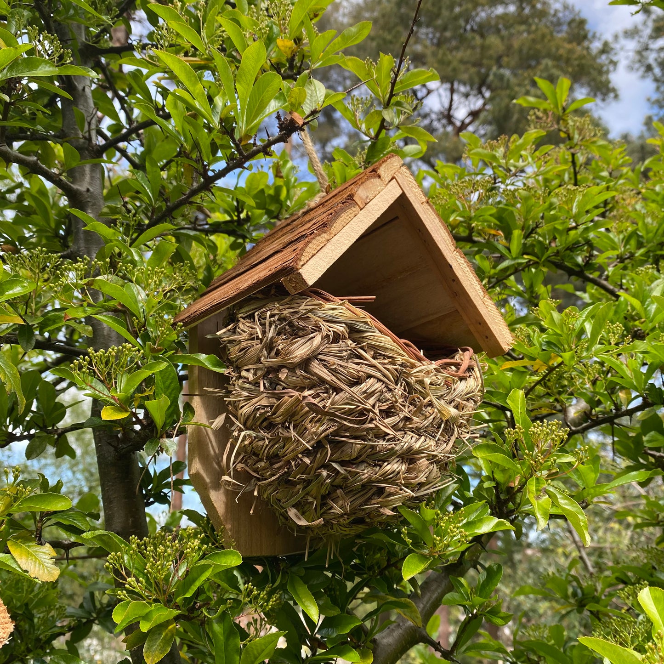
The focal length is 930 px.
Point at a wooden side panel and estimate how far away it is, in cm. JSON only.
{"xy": [212, 465], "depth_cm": 49.7}
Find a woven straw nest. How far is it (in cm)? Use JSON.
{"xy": [337, 413], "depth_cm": 45.0}
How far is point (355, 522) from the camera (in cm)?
48.2
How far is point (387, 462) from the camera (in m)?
0.461
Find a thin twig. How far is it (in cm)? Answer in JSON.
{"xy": [222, 174], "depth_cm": 52.9}
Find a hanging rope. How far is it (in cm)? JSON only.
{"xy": [314, 161], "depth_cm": 57.8}
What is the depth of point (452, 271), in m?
0.517
